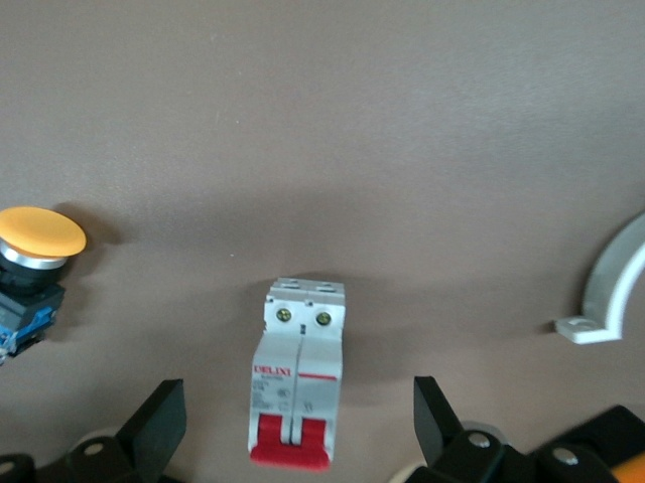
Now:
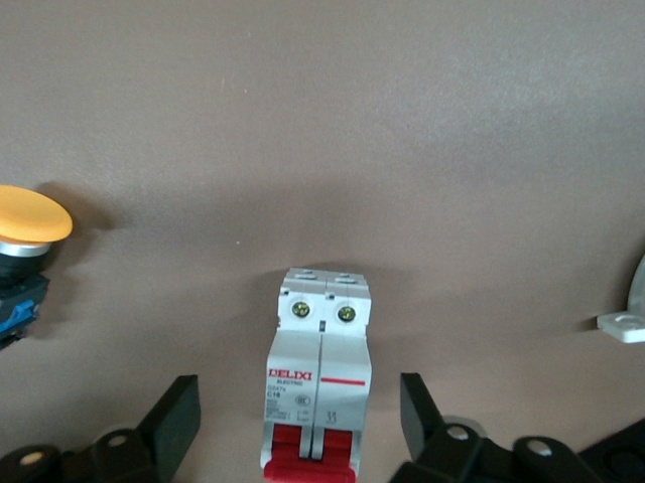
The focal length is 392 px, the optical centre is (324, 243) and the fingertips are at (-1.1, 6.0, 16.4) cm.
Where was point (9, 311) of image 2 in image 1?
[31, 317]
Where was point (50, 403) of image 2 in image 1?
[66, 398]
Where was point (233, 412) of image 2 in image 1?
[226, 401]
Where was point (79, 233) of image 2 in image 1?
[91, 248]
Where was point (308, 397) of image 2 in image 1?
[288, 391]
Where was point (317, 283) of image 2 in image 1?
[300, 291]
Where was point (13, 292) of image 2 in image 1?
[34, 300]
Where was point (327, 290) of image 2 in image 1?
[307, 298]
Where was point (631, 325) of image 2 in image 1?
[584, 328]
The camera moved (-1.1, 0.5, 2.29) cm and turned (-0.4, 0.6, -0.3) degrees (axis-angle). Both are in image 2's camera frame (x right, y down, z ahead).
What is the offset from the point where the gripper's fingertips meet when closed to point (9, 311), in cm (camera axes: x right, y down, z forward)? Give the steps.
Match in image 1: (31, 317)
Lens distortion: small, but the point shifts too little to triangulate reliably
Depth ≈ 17.4 cm
Right of the camera ≈ -14.2 cm
Down from the camera ≈ 3.1 cm
Offset = (right, down, depth) - fingertips = (-14.2, 3.1, 17.4) - (-1.1, 6.0, 16.4) = (-13.1, -2.9, 1.0) cm
Between the fingers? no
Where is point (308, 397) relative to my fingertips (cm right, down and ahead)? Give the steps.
Match in image 1: (288, 391)
Lens distortion: small
Without the rotation = (288, 391) rotated by (0.4, -0.6, 0.3) degrees = (283, 388)
Disparity in x = 283 - 308 = -25 px
Pixels from centre = 283 - 324 = -41 px
Depth = (focal length * move right - pixels from centre * move ahead) / disparity = (392 * (-1.1) - (-41) * 2.29) / (-25) = (-431.2 - (-93.89)) / (-25) = -337.31 / (-25) = 13.5 cm
Right of the camera = (x - centre x) * depth / focal length = (308 - 324) * 13.5 / 392 = -0.6 cm
Down from the camera = (y - centre y) * depth / focal length = (397 - 243) * 13.5 / 392 = 5.3 cm
Offset = (right, down, depth) - fingertips = (-0.6, 5.3, 13.5) - (-1.1, 6.0, 16.4) = (0.5, -0.7, -2.9) cm
Between the fingers? maybe
